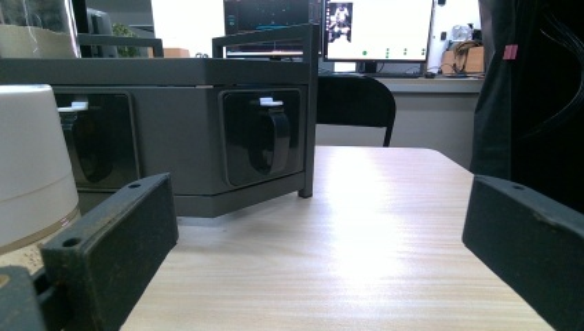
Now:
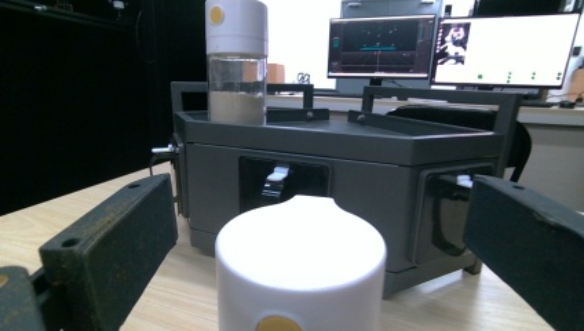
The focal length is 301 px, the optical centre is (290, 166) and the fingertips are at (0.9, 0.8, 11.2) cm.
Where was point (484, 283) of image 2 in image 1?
[312, 203]
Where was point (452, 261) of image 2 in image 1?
[277, 184]
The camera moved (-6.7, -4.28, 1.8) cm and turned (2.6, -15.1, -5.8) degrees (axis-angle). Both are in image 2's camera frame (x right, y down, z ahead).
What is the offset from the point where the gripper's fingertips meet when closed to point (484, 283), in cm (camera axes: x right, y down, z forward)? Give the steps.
In image 1: (312, 203)
Lens distortion: small
Corrected for the turn = (312, 203) rotated by (-2.6, 15.1, 5.8) degrees = (391, 226)
Shift in x = 391 - 484 = -93 px
Pixels from centre = 391 - 290 = 101 px
Depth = (focal length * move right - pixels from centre * move ahead) / shift = (301 * (-6.7) - 101 * 1.8) / (-93) = (-2016.7 - 181.8) / (-93) = -2198.5 / (-93) = 23.6 cm
Right of the camera: about 15.4 cm
Down from the camera: about 9.3 cm
Offset = (right, down, depth) - fingertips = (15.4, 9.3, 23.6) - (0.9, 0.8, 11.2) = (14.5, 8.5, 12.4) cm
If I closed now, would that point be between the fingertips? no
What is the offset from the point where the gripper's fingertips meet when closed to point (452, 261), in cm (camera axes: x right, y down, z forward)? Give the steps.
In image 1: (277, 184)
Lens distortion: small
Corrected for the turn = (277, 184) rotated by (-2.6, 15.1, 5.8) degrees = (355, 201)
Shift in x = 355 - 452 = -97 px
Pixels from centre = 355 - 290 = 65 px
Depth = (focal length * move right - pixels from centre * move ahead) / shift = (301 * (-6.7) - 65 * 1.8) / (-97) = (-2016.7 - 117) / (-97) = -2133.7 / (-97) = 22.0 cm
Right of the camera = (x - centre x) * depth / focal length = (452 - 290) * 22.0 / 301 = 11.8 cm
Down from the camera = (y - centre y) * depth / focal length = (261 - 166) * 22.0 / 301 = 6.9 cm
Offset = (right, down, depth) - fingertips = (11.8, 6.9, 22.0) - (0.9, 0.8, 11.2) = (10.9, 6.1, 10.8) cm
If I closed now, would that point be between the fingertips? no
